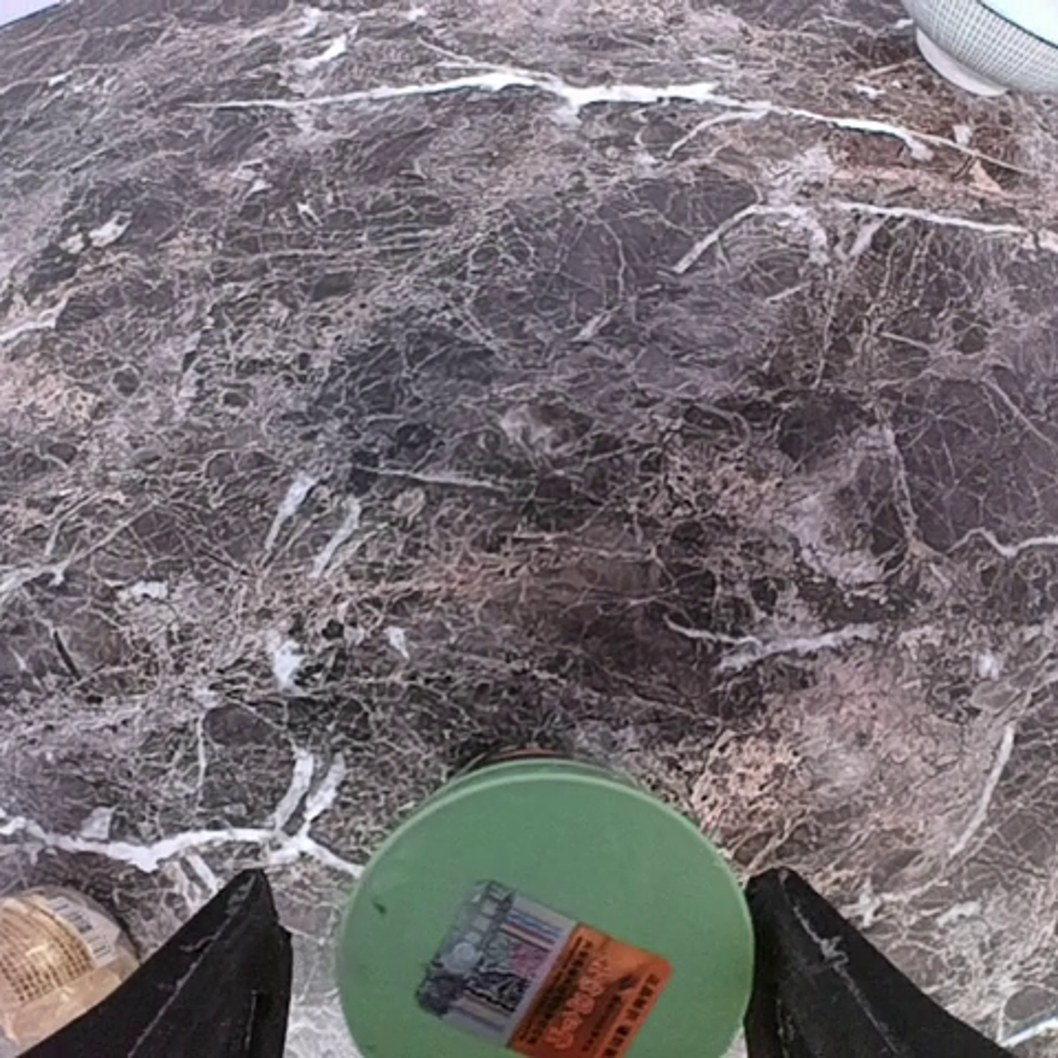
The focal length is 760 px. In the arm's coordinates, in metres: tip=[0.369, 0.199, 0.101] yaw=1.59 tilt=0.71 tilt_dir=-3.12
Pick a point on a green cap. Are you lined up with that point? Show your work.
Green cap: at (545, 882)
Spot straight below the gripper: (515, 914)
Offset right in the picture ~ 0.004 m
Offset up in the picture ~ 0.007 m
Picture right, in the arm's axes = (cos(yaw), sin(yaw)) = (cos(1.59), sin(1.59)) = (-0.019, 1.000)
Picture up, in the arm's axes = (-sin(yaw), cos(yaw)) = (-1.000, -0.019)
Move = offset right * picture right + offset up * picture up = 0.004 * (-0.019, 1.000) + 0.007 * (-1.000, -0.019) = (-0.007, 0.004) m
Goal = tip + move = (0.369, 0.199) + (-0.007, 0.004) = (0.362, 0.203) m
Distance to move = sqrt((-0.007)**2 + 0.004**2) = 0.008 m
Lined up (within 0.02 m)? 0.008 < 0.02, so yes
